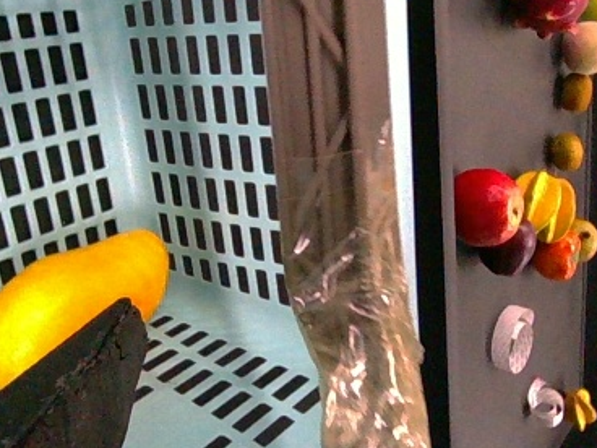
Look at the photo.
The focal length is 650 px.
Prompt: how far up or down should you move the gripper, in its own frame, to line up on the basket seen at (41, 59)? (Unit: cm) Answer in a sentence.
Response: The up/down offset of the basket seen at (41, 59) from the tool axis, in the gripper's frame, is 4.8 cm down.

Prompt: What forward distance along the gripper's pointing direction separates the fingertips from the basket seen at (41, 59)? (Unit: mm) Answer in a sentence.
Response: Projected onto the approach axis, the distance from the fingertips to the basket seen at (41, 59) comes to 276 mm.

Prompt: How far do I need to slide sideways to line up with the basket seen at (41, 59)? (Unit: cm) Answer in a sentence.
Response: The horizontal offset in the image from the tool tip to the basket seen at (41, 59) is 17.5 cm left.

